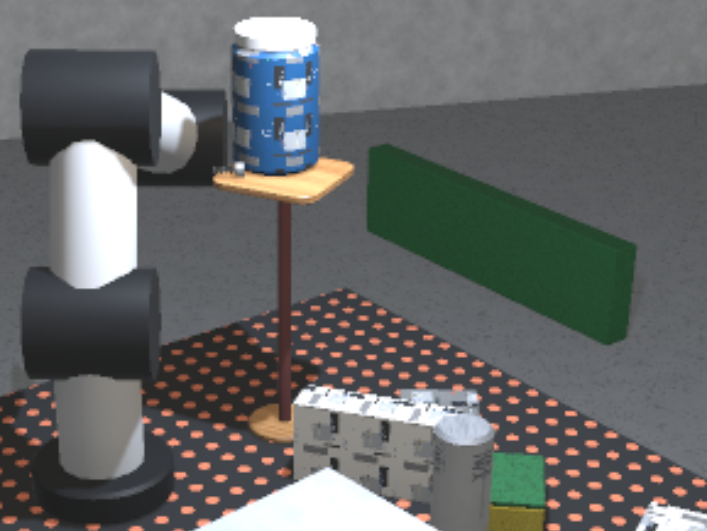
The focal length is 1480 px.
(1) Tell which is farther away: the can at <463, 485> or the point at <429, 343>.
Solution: The point at <429, 343>
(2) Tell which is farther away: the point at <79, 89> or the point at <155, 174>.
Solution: The point at <155, 174>
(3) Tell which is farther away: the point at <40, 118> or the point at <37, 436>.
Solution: The point at <37, 436>
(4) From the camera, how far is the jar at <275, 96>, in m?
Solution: About 1.40 metres
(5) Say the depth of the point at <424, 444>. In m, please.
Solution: About 1.41 metres
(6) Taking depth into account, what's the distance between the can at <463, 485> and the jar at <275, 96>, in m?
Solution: About 0.40 metres
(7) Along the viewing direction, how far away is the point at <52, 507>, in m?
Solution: About 1.39 metres
